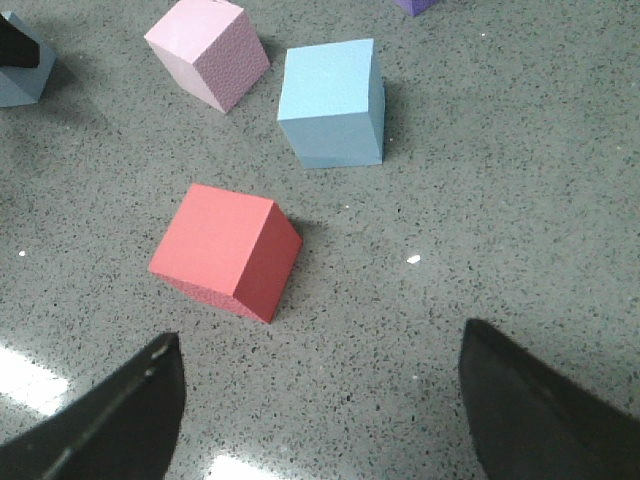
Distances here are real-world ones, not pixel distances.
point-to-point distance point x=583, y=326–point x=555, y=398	0.225 metres.
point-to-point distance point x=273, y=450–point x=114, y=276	0.178 metres.
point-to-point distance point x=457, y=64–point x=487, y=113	0.052 metres.
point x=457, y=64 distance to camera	0.375 metres.
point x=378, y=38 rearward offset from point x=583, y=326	0.133 metres.
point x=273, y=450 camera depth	0.287 metres.
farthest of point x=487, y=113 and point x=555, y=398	Point x=487, y=113.
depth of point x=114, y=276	0.371 metres.
